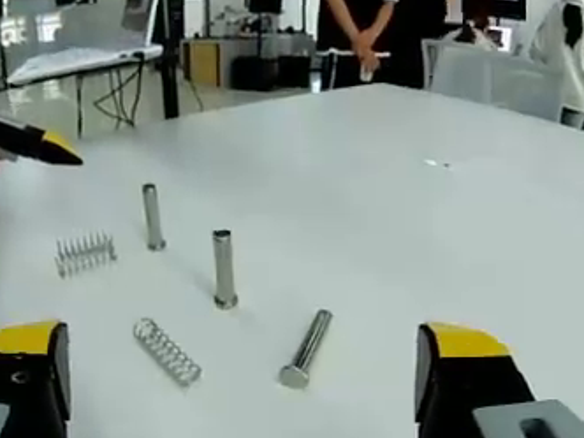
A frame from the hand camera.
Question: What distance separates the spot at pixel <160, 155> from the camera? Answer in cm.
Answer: 51.8

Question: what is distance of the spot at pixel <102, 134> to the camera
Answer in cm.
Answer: 61.5

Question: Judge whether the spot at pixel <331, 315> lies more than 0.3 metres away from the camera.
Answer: No

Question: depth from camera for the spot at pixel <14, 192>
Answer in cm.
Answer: 38.6

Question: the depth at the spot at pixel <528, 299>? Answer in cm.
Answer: 25.0

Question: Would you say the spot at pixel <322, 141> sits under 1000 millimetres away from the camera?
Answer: Yes

